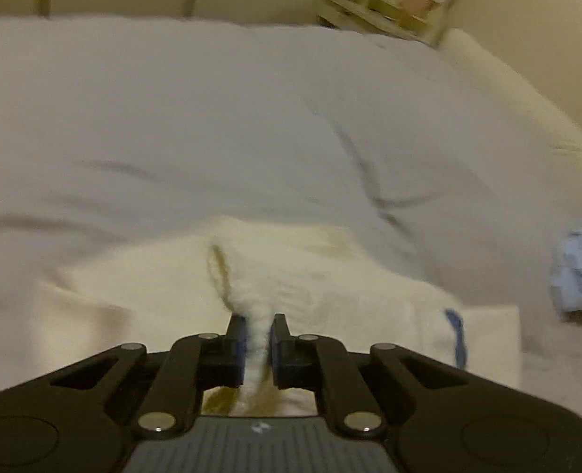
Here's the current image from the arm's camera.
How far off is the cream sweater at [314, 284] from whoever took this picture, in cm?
~31.9 centimetres

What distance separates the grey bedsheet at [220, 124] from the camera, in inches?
~18.8 inches

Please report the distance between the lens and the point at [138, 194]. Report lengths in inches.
~13.6 inches

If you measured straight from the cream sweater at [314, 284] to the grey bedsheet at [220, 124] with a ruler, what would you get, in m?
~0.284 metres

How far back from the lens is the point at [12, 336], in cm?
~20.6 centimetres

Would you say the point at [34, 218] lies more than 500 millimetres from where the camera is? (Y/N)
N

